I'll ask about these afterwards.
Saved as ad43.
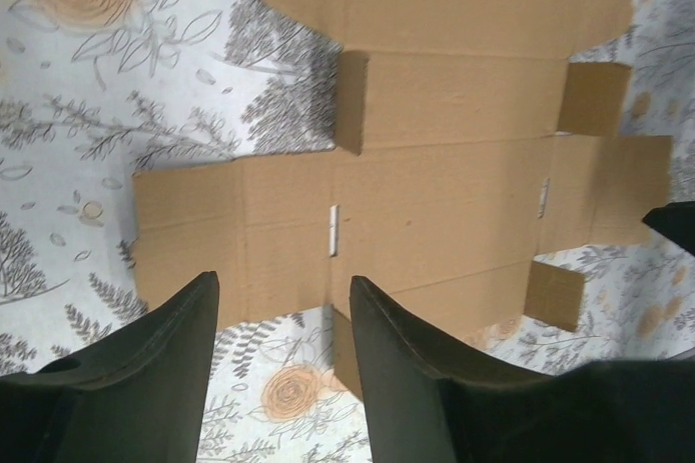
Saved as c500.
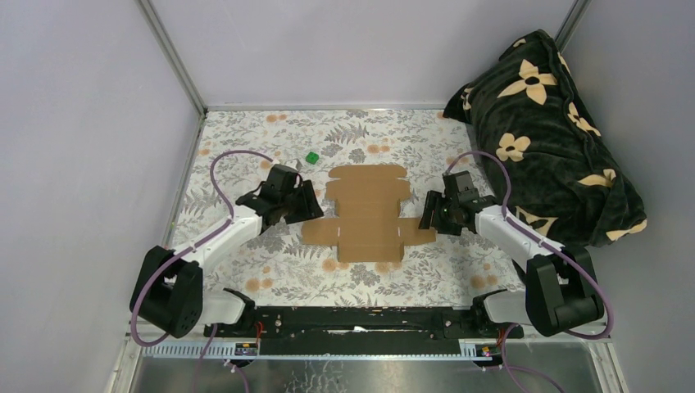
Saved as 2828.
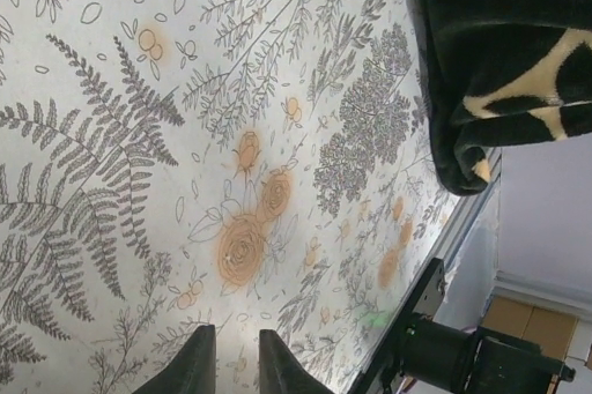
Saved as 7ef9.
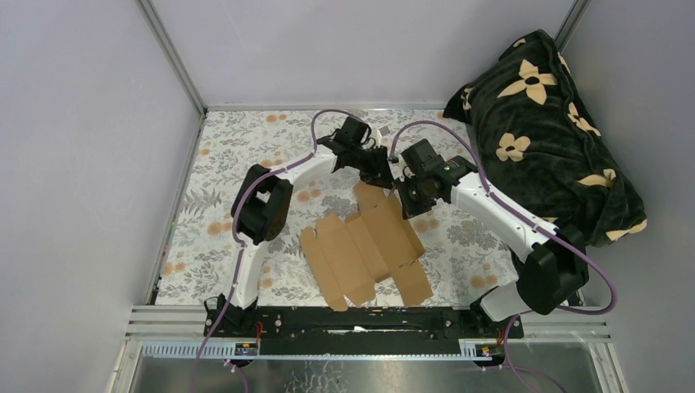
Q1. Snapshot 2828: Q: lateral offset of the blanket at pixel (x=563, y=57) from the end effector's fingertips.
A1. 223 millimetres right

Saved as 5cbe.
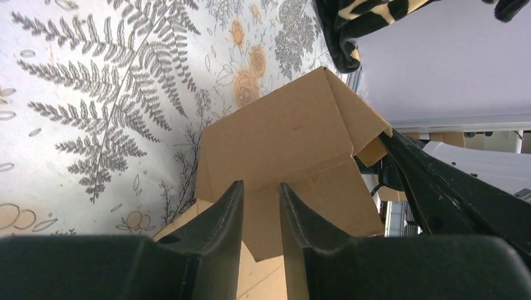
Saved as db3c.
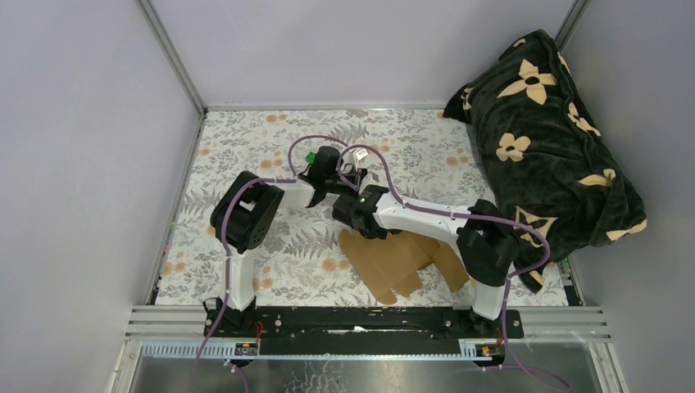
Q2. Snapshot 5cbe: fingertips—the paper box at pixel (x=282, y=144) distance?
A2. 26 millimetres

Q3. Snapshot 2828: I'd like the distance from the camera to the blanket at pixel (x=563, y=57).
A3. 343 millimetres

